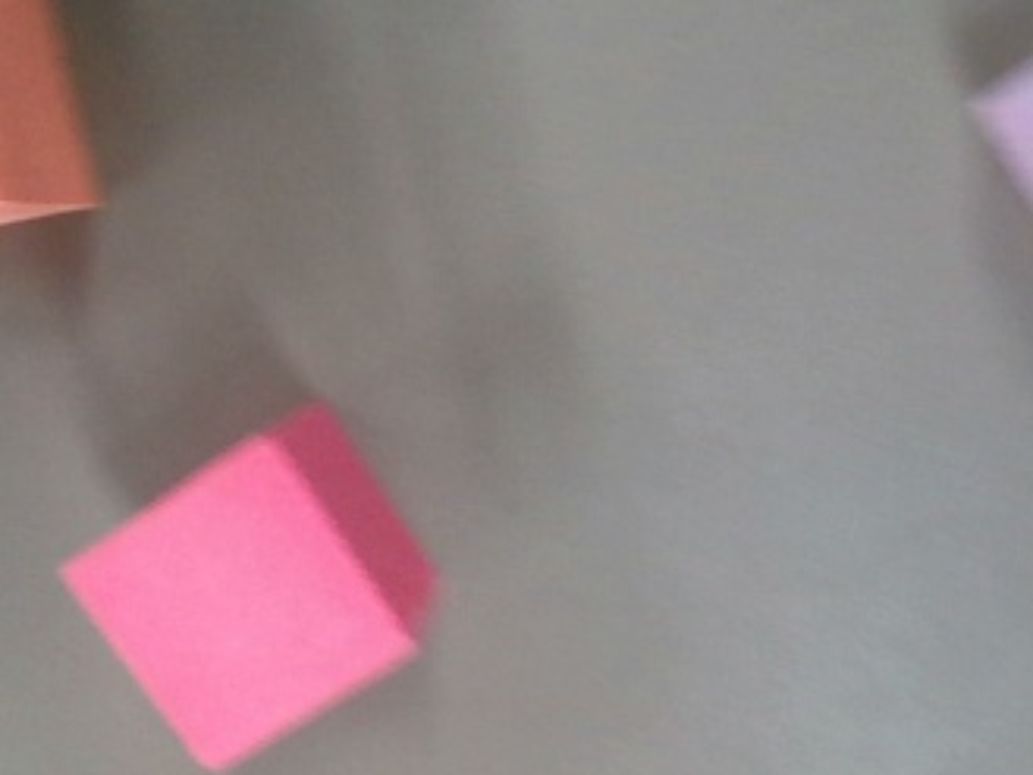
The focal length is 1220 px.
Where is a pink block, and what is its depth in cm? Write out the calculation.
Pixel: (271, 588)
Edge pixels: (189, 481), (335, 701)
Size in the image = √((335 - 189)² + (701 - 481)²) = 264 px
True size ≈ 6.1 cm
Distance = focal length × true size / size in the image = 1220 × 6.1 / 264 = 28.2 cm
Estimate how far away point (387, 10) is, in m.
0.305
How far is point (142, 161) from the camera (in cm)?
31.8
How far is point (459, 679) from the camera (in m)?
0.343
